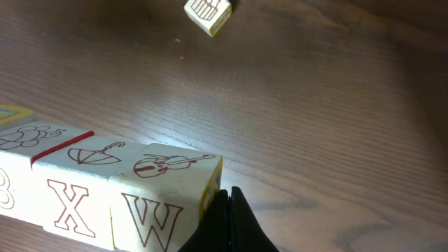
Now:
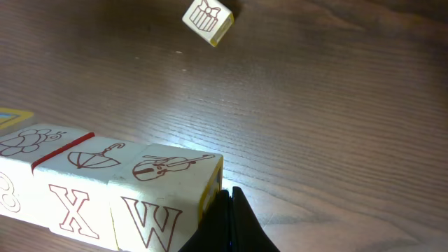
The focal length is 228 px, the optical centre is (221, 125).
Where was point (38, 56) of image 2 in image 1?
[33, 37]
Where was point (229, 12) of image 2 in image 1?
[228, 4]
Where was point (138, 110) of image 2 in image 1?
[134, 95]
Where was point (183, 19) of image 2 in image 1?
[185, 7]
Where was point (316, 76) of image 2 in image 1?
[305, 69]
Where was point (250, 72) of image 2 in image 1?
[244, 63]
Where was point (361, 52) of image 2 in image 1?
[345, 49]
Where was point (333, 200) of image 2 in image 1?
[317, 186]
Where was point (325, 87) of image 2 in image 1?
[313, 79]
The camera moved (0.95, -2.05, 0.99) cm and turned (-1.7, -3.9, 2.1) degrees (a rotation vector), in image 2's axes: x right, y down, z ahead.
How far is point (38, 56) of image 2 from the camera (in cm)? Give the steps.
Same point in image 1: (33, 37)
Lens distortion: small
Without the rotation = (33, 37) rotated by (1.7, 3.9, -2.1) degrees = (53, 40)
Parallax in y = 40 - 56 = -16 px
Pixels from centre = 40 - 125 = -85 px
Depth = (focal length * move down - pixels from centre * move ahead) / parallax = (228 * (-2.05) - (-85) * 0.99) / (-16) = (-467.4 - (-84.15)) / (-16) = -383.25 / (-16) = 24.0 cm
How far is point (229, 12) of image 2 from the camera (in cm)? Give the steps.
Same point in image 1: (228, 4)
Lens distortion: small
Without the rotation = (228, 4) rotated by (1.7, 3.9, -2.1) degrees = (239, -6)
Parallax in y = -6 - 12 = -18 px
Pixels from centre = -6 - 125 = -131 px
Depth = (focal length * move down - pixels from centre * move ahead) / parallax = (228 * (-2.05) - (-131) * 0.99) / (-18) = (-467.4 - (-129.69)) / (-18) = -337.71 / (-18) = 18.8 cm
